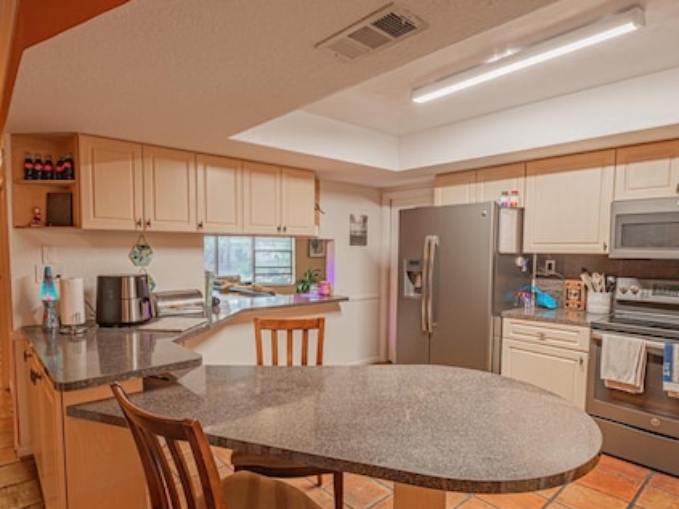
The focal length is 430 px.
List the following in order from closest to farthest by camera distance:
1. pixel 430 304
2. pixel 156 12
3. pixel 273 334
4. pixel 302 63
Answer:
pixel 156 12
pixel 302 63
pixel 273 334
pixel 430 304

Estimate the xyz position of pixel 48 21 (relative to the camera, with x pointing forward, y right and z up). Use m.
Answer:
(1.37, -0.95, 0.76)

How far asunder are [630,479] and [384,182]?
10.6ft

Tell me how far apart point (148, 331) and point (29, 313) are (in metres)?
0.89

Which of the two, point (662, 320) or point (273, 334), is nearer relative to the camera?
point (273, 334)

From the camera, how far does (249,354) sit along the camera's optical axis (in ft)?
11.8

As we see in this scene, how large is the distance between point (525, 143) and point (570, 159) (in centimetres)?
44

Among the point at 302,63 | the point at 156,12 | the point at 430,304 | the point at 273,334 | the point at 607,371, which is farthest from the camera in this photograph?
the point at 430,304

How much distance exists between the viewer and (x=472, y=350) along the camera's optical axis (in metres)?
3.50

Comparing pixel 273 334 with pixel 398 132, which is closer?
pixel 273 334

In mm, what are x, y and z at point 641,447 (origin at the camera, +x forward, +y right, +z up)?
(2768, 1875, -1215)

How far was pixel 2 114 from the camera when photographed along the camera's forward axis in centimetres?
240

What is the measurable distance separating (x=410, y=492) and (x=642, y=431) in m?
2.05

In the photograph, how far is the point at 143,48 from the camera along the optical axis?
5.03ft

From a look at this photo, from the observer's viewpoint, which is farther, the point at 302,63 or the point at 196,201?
the point at 196,201

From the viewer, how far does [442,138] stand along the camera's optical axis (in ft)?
12.3

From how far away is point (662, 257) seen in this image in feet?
9.65

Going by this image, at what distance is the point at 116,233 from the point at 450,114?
267 centimetres

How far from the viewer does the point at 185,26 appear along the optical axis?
4.59ft

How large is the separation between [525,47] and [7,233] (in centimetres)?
321

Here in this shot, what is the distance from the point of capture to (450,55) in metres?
2.40

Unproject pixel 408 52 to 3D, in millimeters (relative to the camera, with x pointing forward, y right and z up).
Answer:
(1670, 249, 751)

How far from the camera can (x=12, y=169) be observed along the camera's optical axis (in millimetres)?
2584
